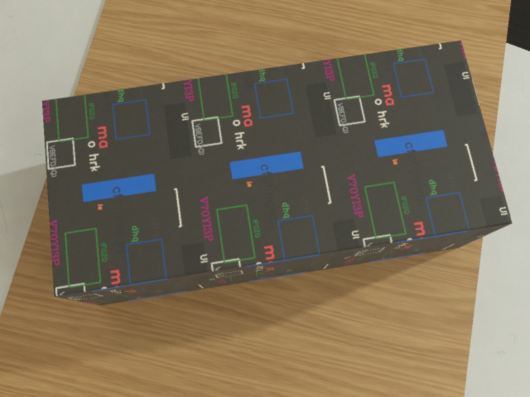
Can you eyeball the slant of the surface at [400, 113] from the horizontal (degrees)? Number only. 0
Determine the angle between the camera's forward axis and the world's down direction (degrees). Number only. 14
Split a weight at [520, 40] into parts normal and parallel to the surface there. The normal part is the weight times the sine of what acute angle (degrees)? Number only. 0
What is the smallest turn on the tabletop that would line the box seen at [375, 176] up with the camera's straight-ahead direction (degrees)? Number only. 80
